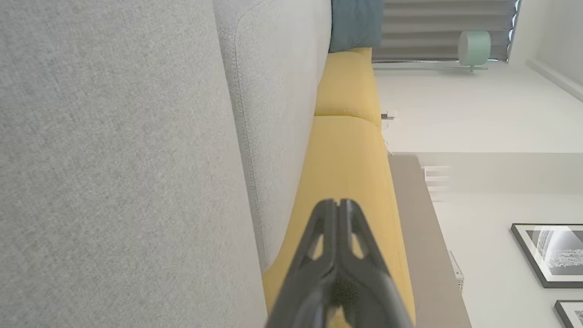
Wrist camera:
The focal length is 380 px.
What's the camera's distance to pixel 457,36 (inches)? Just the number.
139.5
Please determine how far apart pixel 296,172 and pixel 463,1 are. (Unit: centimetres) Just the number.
326.3
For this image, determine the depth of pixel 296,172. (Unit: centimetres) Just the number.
100.8
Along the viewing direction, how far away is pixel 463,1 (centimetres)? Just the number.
338.8
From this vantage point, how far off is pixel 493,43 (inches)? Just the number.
138.9
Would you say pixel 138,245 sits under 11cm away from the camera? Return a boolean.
False
